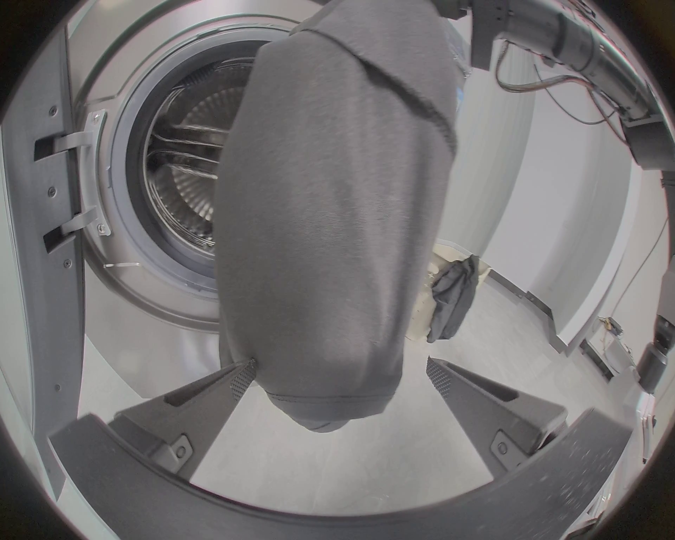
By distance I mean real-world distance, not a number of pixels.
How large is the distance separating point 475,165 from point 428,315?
1.197 meters

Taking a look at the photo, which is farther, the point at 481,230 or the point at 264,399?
the point at 481,230

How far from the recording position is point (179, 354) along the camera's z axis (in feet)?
0.741

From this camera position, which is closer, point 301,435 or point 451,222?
point 301,435

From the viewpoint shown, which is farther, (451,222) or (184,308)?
(451,222)

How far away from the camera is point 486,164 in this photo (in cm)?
102.8

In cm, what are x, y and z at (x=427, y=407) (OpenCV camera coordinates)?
(27.3, 41.8, 43.6)

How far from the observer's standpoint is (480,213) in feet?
4.537

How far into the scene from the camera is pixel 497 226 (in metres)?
1.715

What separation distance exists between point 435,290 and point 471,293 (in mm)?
113

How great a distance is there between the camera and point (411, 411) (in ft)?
1.375

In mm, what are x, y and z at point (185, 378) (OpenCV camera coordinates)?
(-294, 213, 257)

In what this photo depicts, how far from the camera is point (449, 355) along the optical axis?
63.8 cm

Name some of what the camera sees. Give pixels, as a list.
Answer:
- garment (329,281)

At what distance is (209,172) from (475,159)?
1.504 m

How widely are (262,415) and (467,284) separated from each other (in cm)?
64.3

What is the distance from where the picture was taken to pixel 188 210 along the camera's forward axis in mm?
376

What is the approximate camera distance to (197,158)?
12.19 inches
